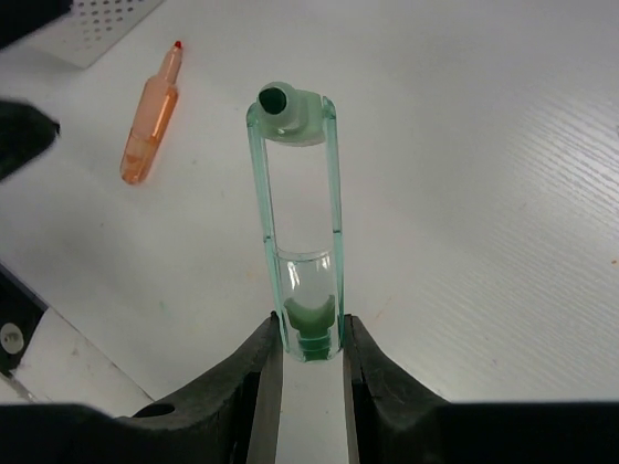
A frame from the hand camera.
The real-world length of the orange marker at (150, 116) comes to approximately 11.7 cm.
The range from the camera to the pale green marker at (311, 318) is 14.7 cm.
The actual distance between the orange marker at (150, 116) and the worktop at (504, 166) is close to 26.2 cm.
